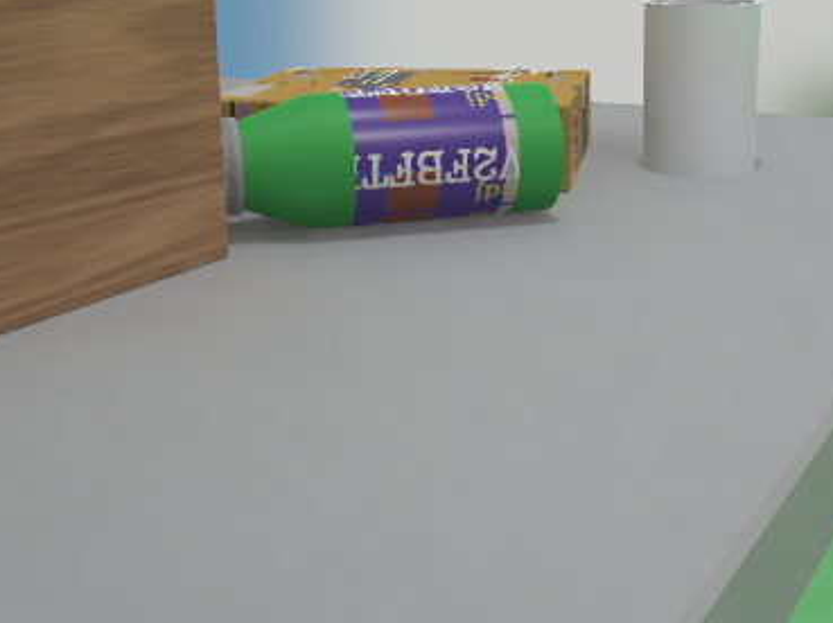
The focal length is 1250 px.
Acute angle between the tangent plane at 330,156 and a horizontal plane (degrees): 77
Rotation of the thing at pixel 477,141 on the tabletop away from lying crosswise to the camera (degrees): 15
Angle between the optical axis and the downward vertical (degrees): 72
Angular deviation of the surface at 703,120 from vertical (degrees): 1
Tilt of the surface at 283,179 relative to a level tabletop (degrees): 85
